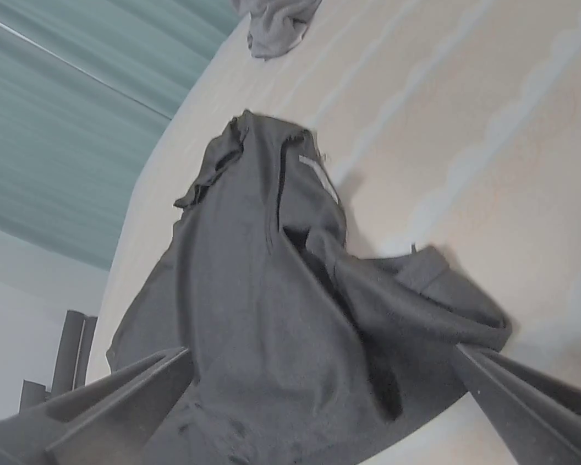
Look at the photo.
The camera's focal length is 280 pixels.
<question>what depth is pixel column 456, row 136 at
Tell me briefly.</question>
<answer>12.6 cm from the camera.</answer>
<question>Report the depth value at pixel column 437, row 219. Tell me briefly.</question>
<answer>12.3 cm from the camera.</answer>
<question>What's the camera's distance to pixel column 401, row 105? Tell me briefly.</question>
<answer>I'd say 16.4 cm.</answer>
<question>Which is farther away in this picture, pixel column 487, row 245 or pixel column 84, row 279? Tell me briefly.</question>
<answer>pixel column 84, row 279</answer>
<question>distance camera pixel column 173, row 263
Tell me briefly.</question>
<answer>38.7 cm from the camera.</answer>
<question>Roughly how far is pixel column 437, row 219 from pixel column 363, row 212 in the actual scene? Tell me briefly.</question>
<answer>Close to 4.7 cm.</answer>
